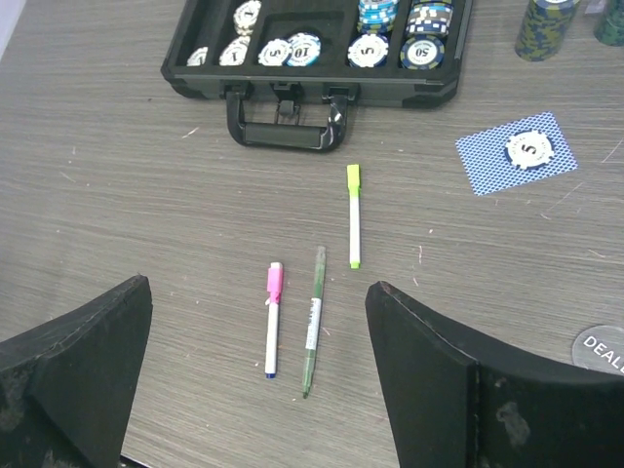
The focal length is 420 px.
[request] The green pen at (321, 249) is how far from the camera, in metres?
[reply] around 0.427 metres
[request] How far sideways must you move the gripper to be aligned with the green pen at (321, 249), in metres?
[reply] 0.059 metres right
